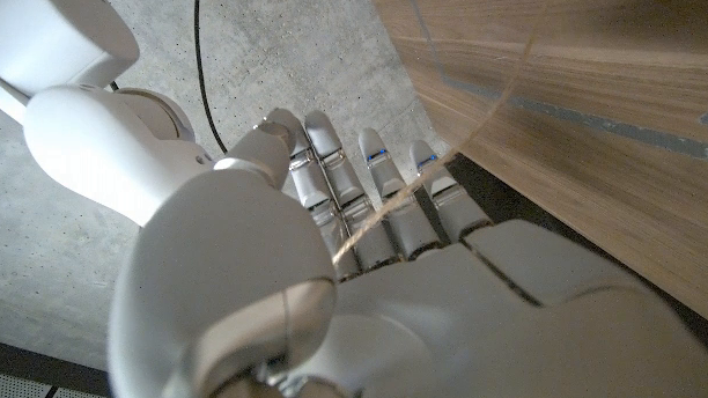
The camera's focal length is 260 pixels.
Question: Check whether the distance from the camera to the point at (272, 95) is below 90 centimetres. Yes or no?
Answer: Yes

Question: Is the point at (256, 34) or the point at (428, 124) the nearer one?
Answer: The point at (256, 34)

Question: how far away is the point at (576, 221) from the point at (274, 17)
Roughly is fine. Don't use digits.
Answer: Seventy-five centimetres

Question: 100 centimetres — is the point at (274, 17) closer than that to the camera? Yes or no?
Answer: Yes

Question: depth from camera for the point at (271, 19)
Roughly is fine. Don't use digits.
Answer: Sixty-three centimetres

Question: Is it the case that the point at (576, 221) lies farther from the camera than the point at (53, 75)? Yes or no?
Answer: Yes

Question: How far is the point at (53, 75) from the point at (272, 95)? Roughly is fine. Don't use digits.
Answer: Fifty-seven centimetres

